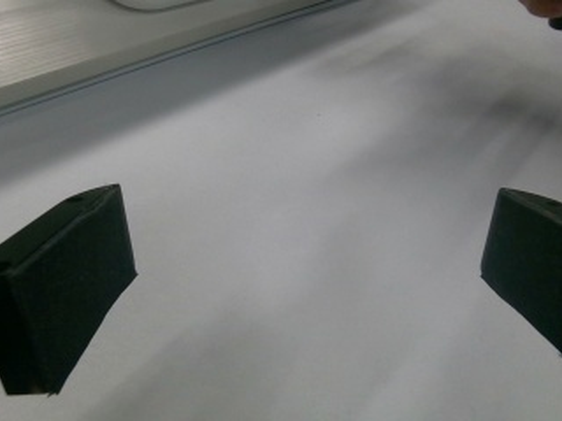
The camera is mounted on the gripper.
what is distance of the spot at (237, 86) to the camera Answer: In camera coordinates, the spot at (237, 86) has a depth of 227 millimetres.
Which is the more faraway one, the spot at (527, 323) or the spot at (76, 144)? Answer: Ranking the spot at (527, 323) and the spot at (76, 144) by depth, the farther comes out as the spot at (76, 144).
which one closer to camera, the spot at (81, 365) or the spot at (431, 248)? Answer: Out of the spot at (81, 365) and the spot at (431, 248), closest to the camera is the spot at (81, 365).
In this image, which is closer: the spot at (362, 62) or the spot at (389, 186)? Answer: The nearer to the camera, of the spot at (362, 62) and the spot at (389, 186), is the spot at (389, 186).
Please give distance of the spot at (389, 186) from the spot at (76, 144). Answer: Measured in 3D, the distance from the spot at (389, 186) to the spot at (76, 144) is 153 millimetres.
